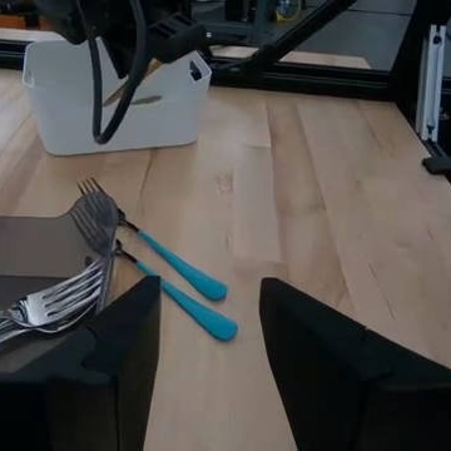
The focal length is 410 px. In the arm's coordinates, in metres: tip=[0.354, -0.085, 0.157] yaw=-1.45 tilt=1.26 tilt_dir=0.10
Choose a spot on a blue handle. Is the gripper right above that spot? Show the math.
Blue handle: pixel (206, 283)
Where the gripper would land: below the image
Error right in the image: about 0.021 m
Error up in the image: about 0.150 m
Image right, in the arm's axes = (cos(yaw), sin(yaw)) = (cos(-1.45), sin(-1.45)) = (0.121, -0.993)
Image up, in the arm's axes = (-sin(yaw), cos(yaw)) = (0.993, 0.121)
Move = error right * image right + error up * image up = 0.021 * (0.121, -0.993) + 0.150 * (0.993, 0.121) = (0.151, -0.003) m
Target = tip + move = (0.354, -0.085) + (0.151, -0.003) = (0.505, -0.088) m
Length of the move = sqrt(0.151^2 + (-0.003)^2) = 0.151 m
Lined up (within 0.02 m)? 0.151 >= 0.02, so no
